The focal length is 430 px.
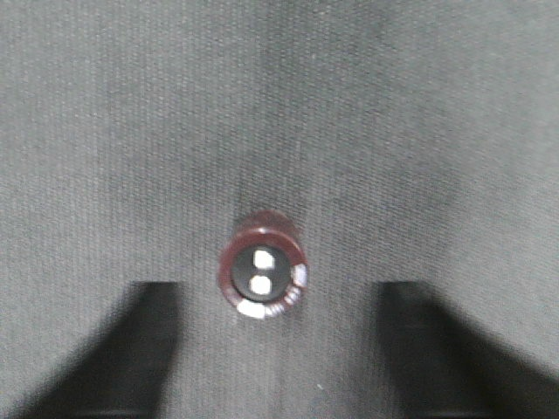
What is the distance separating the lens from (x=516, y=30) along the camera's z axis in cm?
16.9

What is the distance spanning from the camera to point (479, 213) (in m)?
0.178

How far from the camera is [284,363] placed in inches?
7.26

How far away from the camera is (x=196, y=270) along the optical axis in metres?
0.178

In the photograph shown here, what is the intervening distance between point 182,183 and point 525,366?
13.2 centimetres

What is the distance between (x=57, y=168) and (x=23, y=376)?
3.54 inches

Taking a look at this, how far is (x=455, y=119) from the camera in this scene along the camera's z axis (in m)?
0.173

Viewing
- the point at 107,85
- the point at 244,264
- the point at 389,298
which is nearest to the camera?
the point at 389,298

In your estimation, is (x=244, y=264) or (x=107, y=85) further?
(x=107, y=85)

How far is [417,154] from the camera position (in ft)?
0.571

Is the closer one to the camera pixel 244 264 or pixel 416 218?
pixel 244 264

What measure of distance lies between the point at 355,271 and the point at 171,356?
0.094m

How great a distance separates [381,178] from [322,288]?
2.04 inches

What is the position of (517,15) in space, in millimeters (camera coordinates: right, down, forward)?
(93, -70, 169)

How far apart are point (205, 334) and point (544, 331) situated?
0.145m

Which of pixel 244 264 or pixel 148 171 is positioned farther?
pixel 148 171

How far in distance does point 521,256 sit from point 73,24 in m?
0.201

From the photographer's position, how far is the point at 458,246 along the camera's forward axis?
0.588ft

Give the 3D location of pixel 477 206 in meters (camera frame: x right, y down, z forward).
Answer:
(0.081, 0.005, 0.177)

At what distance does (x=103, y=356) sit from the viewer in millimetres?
81

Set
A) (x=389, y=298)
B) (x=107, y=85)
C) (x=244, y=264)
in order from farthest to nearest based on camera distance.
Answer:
1. (x=107, y=85)
2. (x=244, y=264)
3. (x=389, y=298)

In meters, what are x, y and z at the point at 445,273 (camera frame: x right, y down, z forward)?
(0.069, 0.033, 0.180)

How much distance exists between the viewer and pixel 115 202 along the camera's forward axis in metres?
0.174
